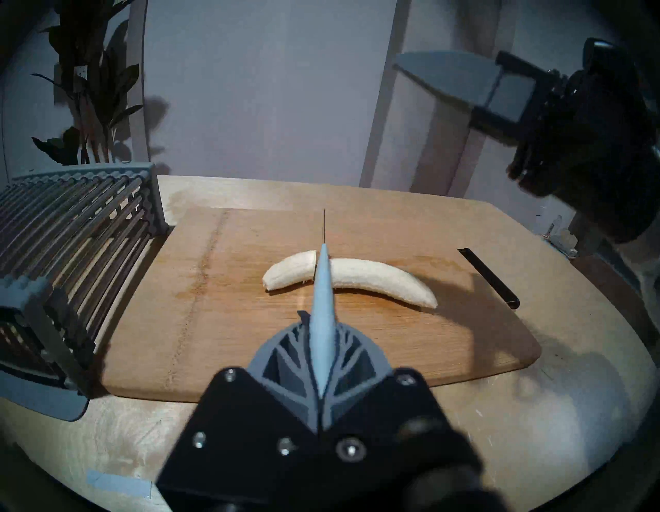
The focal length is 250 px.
Q: Which is more close to camera, the banana at (352,276) or the point at (445,33)? Return JSON.
A: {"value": "banana at (352,276)"}
Q: Which is more close to camera, the knife at (324,229) or the cutting board at (411,342)? Return JSON.
A: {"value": "cutting board"}
Q: Which is more close to camera, the point at (141,263) or the point at (352,182)? Return JSON.
A: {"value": "point at (141,263)"}
